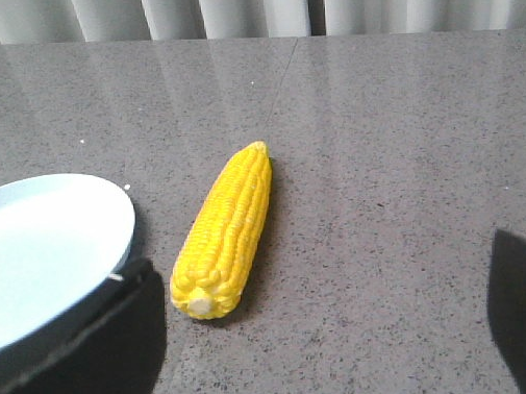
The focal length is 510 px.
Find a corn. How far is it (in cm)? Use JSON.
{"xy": [213, 266], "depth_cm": 32.2}
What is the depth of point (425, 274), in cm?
36.2
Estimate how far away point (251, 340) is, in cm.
33.0
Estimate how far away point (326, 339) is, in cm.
32.6
